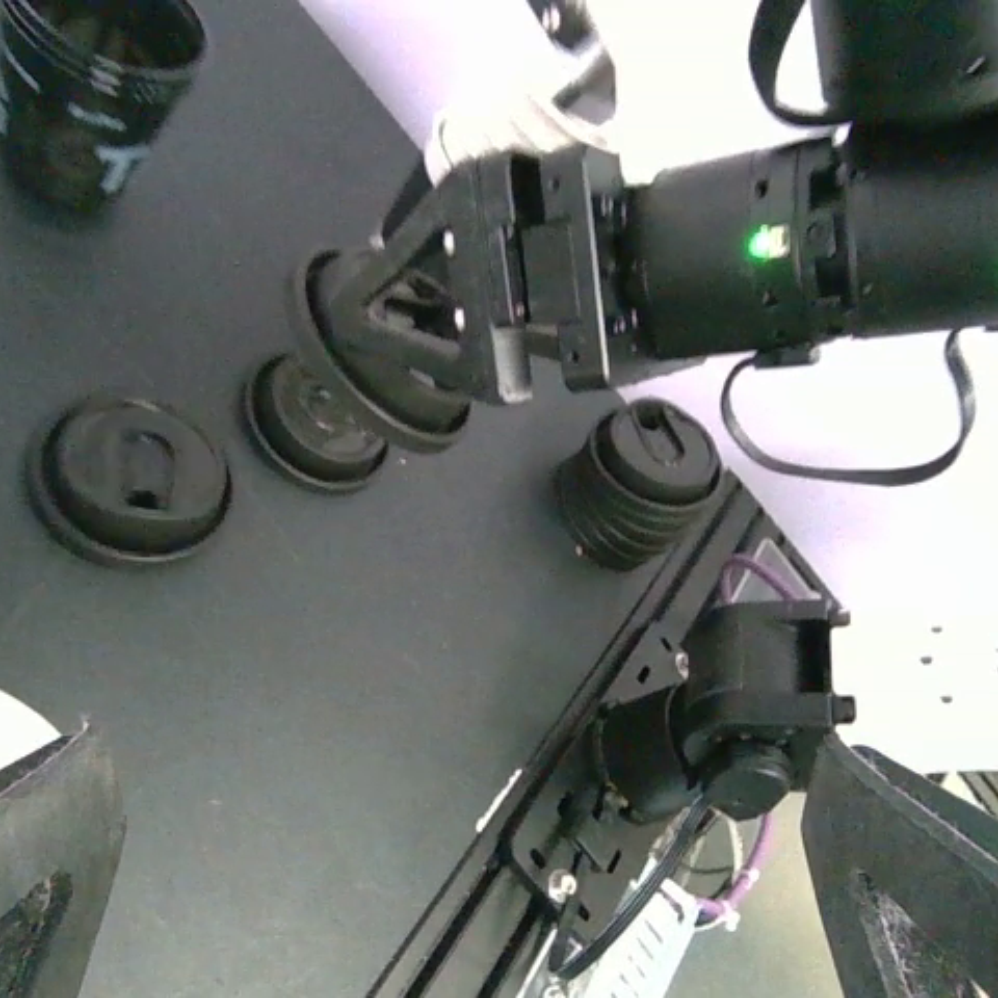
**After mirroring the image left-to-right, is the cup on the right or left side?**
right

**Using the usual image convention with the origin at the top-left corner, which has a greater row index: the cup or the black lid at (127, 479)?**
the black lid

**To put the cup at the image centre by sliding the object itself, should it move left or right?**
right

